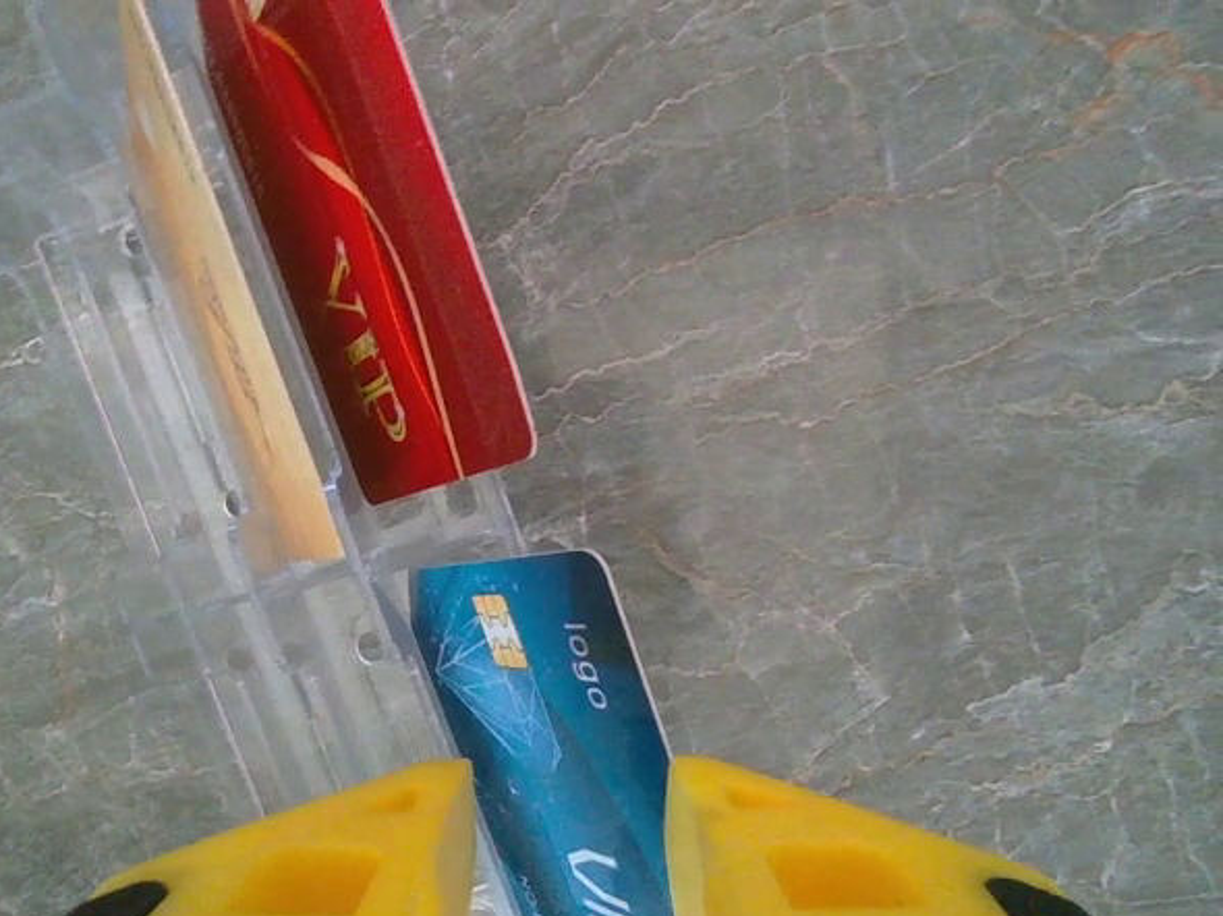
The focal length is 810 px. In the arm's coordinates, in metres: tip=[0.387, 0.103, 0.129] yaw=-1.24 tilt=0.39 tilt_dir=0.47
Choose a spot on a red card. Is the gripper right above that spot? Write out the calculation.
Red card: at (332, 135)
Spot straight below the gripper: (575, 761)
Offset right in the picture ≈ -0.029 m
Offset up in the picture ≈ 0.078 m
Picture right, in the arm's axes = (cos(yaw), sin(yaw)) = (cos(-1.24), sin(-1.24)) = (0.325, -0.946)
Picture up, in the arm's axes = (-sin(yaw), cos(yaw)) = (0.946, 0.325)
Move = offset right × picture right + offset up × picture up = -0.029 × (0.325, -0.946) + 0.078 × (0.946, 0.325) = (0.064, 0.053) m
New position = tip + move = (0.387, 0.103) + (0.064, 0.053) = (0.451, 0.156) m
Length of the move = √(0.064² + 0.053²) = 0.083 m
Lined up (within 0.02 m)? 0.083 ≥ 0.02, so no
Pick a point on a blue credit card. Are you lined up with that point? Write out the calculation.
Blue credit card: at (525, 643)
Spot straight below the gripper: (575, 761)
Offset right in the picture ≈ -0.007 m
Offset up in the picture ≈ 0.015 m
Picture right, in the arm's axes = (cos(yaw), sin(yaw)) = (cos(-1.24), sin(-1.24)) = (0.325, -0.946)
Picture up, in the arm's axes = (-sin(yaw), cos(yaw)) = (0.946, 0.325)
Move = offset right × picture right + offset up × picture up = -0.007 × (0.325, -0.946) + 0.015 × (0.946, 0.325) = (0.012, 0.011) m
New position = tip + move = (0.387, 0.103) + (0.012, 0.011) = (0.399, 0.114) m
Length of the move = √(0.012² + 0.011²) = 0.016 m
Lined up (within 0.02 m)? 0.016 < 0.02, so yes
